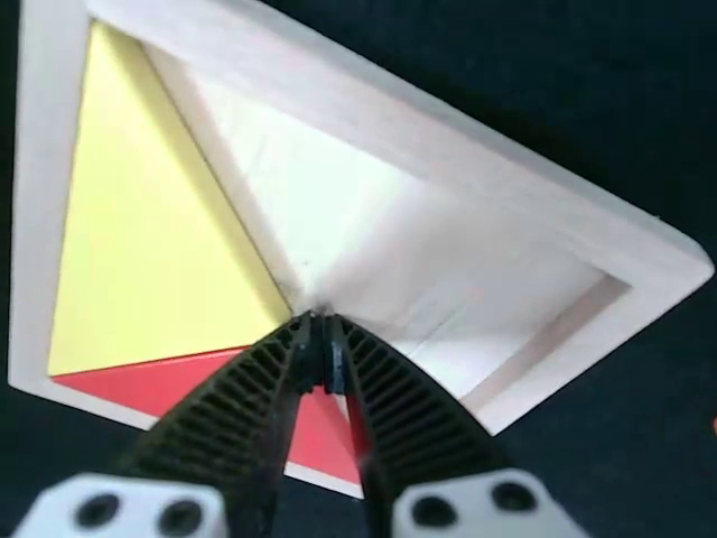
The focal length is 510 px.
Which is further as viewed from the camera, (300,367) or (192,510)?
(300,367)

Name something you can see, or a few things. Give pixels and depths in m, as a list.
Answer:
- yellow triangle (146, 225): 0.105 m

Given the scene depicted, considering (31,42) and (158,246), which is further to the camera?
(158,246)

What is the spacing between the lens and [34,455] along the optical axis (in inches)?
7.08

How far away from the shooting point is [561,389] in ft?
0.448

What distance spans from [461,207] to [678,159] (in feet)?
0.129

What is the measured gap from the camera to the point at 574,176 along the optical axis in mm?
94

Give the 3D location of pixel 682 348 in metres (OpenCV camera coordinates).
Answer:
(0.080, 0.021, 0.124)

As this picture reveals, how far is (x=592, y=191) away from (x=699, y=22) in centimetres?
3.0

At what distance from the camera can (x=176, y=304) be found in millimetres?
119

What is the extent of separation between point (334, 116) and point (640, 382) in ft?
0.350

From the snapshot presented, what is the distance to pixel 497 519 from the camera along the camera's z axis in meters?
0.071

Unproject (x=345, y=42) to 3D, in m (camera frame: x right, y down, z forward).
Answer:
(-0.001, -0.036, 0.084)

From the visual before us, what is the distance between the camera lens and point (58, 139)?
9.4 centimetres

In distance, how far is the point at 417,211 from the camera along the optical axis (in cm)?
10.4

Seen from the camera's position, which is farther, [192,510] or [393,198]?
[393,198]

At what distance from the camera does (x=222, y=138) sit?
9.7cm

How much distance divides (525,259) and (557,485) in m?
0.100
